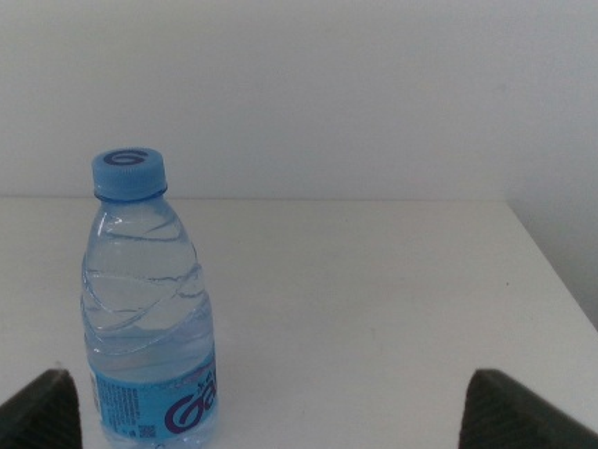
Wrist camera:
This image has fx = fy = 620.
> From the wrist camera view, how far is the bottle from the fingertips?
approximately 0.174 meters
